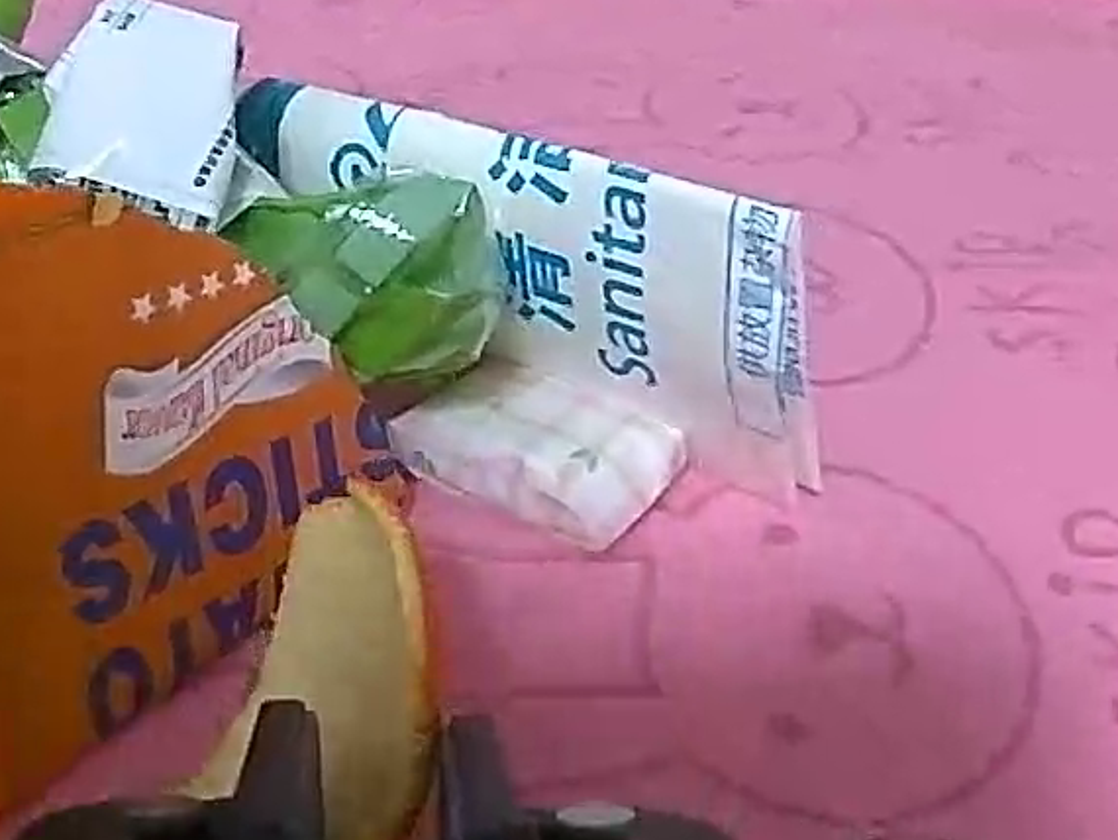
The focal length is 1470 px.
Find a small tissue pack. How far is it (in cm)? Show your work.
Pixel: (550, 456)
Edges: (430, 397), (667, 491)
Size in pixels = sqrt((667 - 430)**2 + (491 - 397)**2) = 255 px
Real size ~ 4.2 cm
Depth = focal length * real size / size in pixels = 1470 * 4.2 / 255 = 24.2 cm
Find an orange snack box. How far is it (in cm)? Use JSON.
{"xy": [40, 515], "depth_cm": 18.1}
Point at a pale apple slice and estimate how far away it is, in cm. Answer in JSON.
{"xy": [373, 693], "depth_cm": 14.5}
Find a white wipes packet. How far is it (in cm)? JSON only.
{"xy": [589, 299], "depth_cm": 22.3}
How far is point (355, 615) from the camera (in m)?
0.15
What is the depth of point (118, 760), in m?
0.19
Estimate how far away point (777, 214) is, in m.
0.19
